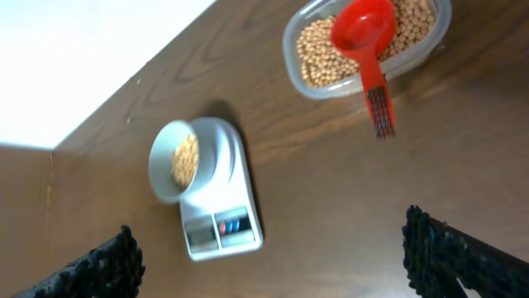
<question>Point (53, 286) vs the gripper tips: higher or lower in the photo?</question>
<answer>In the photo, point (53, 286) appears lower than the gripper tips.</answer>
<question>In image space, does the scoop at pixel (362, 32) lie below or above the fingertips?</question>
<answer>The scoop at pixel (362, 32) appears above the fingertips in the frame.</answer>
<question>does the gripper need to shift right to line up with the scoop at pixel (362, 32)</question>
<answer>yes</answer>
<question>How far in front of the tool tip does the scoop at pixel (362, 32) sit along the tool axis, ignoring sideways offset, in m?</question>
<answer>About 0.248 m.</answer>
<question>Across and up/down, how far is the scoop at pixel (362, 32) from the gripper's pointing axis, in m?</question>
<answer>The in-plane displacement from the gripper axis to the scoop at pixel (362, 32) amounts to 0.109 m right and 0.064 m up.</answer>
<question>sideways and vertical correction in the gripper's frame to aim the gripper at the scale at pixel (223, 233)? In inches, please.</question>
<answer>Aligning the claw with the scale at pixel (223, 233) in the end effector's frame takes 2.4 in left and 8.6 in down.</answer>
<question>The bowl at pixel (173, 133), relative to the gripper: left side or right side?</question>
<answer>Left, I think.</answer>
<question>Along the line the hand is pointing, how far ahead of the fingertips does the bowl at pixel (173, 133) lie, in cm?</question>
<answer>32.9 cm from the fingertips.</answer>
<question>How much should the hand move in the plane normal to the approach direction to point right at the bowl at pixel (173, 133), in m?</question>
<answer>The in-plane displacement from the gripper axis to the bowl at pixel (173, 133) amounts to 0.144 m left and 0.088 m down.</answer>
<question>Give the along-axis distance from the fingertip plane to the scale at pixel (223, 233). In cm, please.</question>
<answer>Looks like 24.8 cm.</answer>
